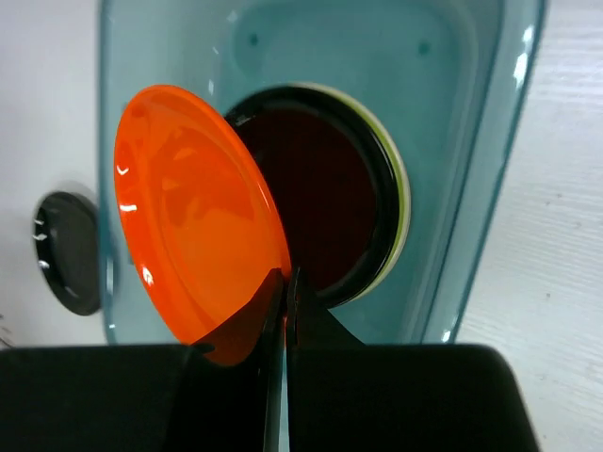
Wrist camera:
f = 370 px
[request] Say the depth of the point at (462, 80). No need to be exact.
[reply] Its depth is about 22 cm.
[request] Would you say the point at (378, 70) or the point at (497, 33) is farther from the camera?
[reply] The point at (378, 70) is farther.
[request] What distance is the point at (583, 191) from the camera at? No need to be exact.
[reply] It's roughly 20 cm from the lens.
